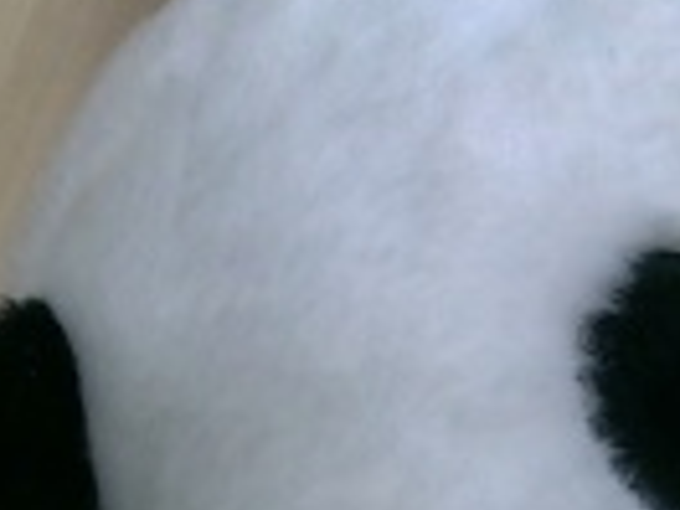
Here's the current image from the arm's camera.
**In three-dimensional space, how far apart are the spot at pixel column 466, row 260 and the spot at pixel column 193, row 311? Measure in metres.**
0.024

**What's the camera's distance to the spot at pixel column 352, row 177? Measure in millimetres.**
99

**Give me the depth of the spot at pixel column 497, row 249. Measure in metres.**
0.095

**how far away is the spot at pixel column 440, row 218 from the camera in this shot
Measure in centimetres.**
9.6

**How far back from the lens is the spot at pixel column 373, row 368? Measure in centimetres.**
9.2

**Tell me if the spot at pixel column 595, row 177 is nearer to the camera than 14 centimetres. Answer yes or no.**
Yes.

